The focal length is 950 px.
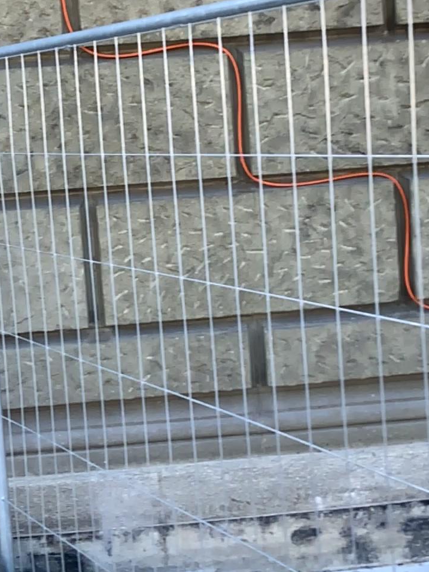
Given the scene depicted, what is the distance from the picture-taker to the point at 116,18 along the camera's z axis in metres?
3.28

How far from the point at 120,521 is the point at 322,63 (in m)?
2.13

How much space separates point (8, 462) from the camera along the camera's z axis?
3.64m

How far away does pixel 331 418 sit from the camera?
142 inches

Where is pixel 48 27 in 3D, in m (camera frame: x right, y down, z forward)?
(-0.59, -0.91, 3.29)

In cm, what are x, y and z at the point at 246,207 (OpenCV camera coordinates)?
(11, -28, 336)

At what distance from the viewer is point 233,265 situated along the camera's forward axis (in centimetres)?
340

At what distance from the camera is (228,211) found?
335 centimetres

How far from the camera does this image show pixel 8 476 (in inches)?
142

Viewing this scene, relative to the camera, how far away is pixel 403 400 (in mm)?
3599

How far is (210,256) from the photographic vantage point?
3.41m

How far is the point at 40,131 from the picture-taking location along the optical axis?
9.67 feet

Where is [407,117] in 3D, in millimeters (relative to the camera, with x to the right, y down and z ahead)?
(395, -342, 1902)
